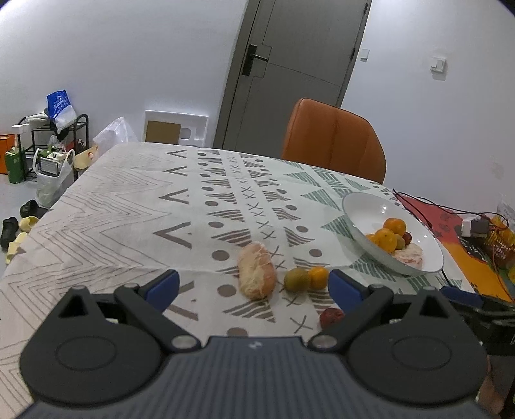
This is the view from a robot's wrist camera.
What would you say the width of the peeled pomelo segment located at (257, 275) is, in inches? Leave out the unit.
1.5
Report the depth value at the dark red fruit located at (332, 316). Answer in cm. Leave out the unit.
19.8
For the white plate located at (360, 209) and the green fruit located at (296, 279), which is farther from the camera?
white plate
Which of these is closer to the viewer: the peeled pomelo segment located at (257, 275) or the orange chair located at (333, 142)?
peeled pomelo segment
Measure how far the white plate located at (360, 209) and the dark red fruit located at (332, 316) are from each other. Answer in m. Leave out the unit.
0.251
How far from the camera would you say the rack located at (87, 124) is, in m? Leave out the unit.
1.342
